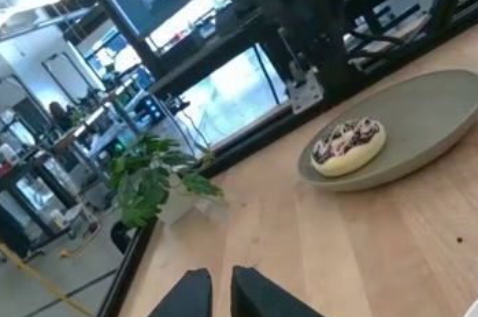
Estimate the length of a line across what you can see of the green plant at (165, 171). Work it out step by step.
True size: about 12.5 cm
Endpoints: (116, 190), (196, 161)
Size in pixels = sqrt((196 - 116)^2 + (190 - 161)^2) = 85 px
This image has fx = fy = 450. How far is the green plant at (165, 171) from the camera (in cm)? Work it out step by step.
Depth = focal length * true size / size in pixels = 450 * 12.5 / 85 = 66.2 cm
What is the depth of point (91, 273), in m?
2.936
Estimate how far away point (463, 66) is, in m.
0.487
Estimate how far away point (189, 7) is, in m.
1.164
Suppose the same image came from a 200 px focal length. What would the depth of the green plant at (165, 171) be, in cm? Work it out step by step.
Depth = focal length * true size / size in pixels = 200 * 12.5 / 85 = 29.4 cm
